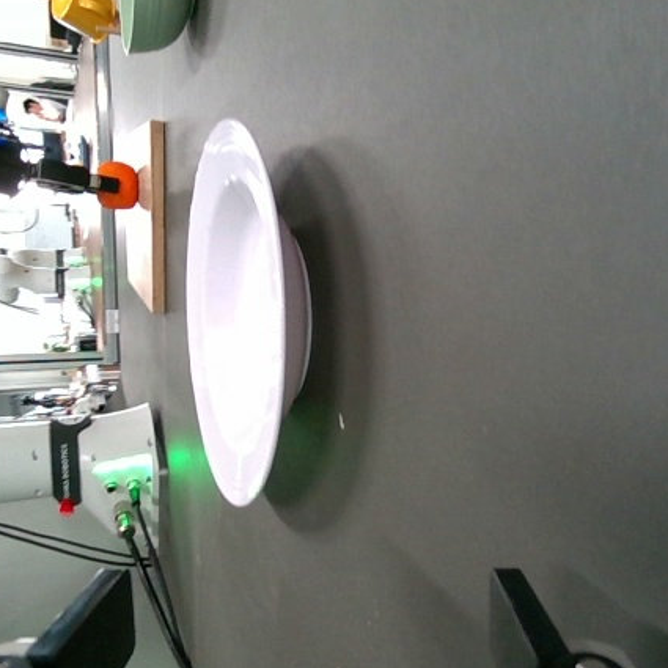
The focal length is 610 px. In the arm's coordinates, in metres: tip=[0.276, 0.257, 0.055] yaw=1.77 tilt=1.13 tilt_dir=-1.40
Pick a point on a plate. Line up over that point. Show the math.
Plate: pixel (244, 310)
Where the gripper would land: (496, 552)
Offset right in the image ≈ -0.244 m
Offset up in the image ≈ 0.081 m
Image right, in the arm's axes = (cos(yaw), sin(yaw)) = (cos(1.77), sin(1.77)) = (-0.198, 0.980)
Image up, in the arm's axes = (-sin(yaw), cos(yaw)) = (-0.980, -0.198)
Move = offset right × image right + offset up × image up = -0.244 × (-0.198, 0.980) + 0.081 × (-0.980, -0.198) = (-0.031, -0.255) m
Goal = tip + move = (0.276, 0.257) + (-0.031, -0.255) = (0.245, 0.002) m
Distance to move = √((-0.031)² + (-0.255)²) = 0.257 m
Lined up before the move (within 0.02 m)? 0.257 ≥ 0.02, so no
